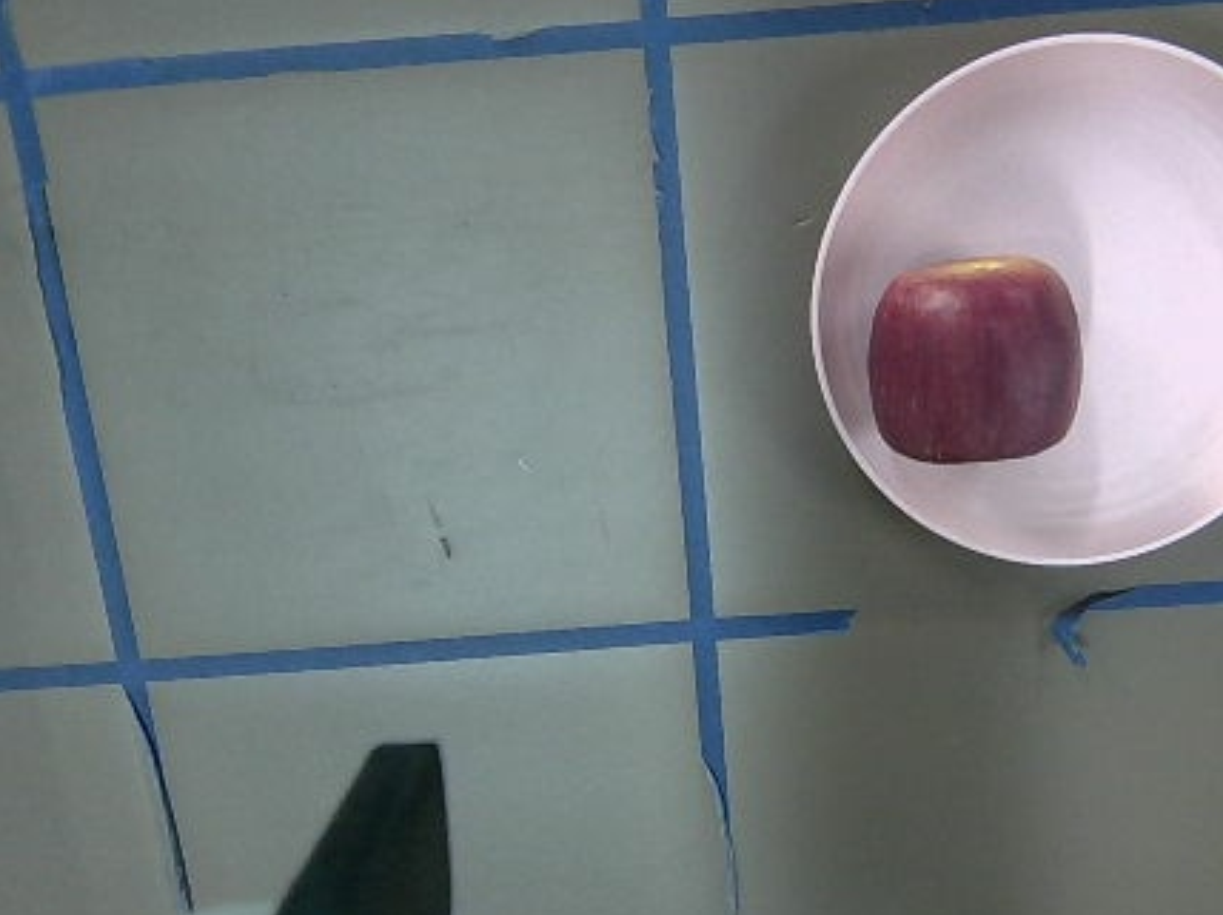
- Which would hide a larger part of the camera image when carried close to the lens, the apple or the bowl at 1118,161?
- the bowl
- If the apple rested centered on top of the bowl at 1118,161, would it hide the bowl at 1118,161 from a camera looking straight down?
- no
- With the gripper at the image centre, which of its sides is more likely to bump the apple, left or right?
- right
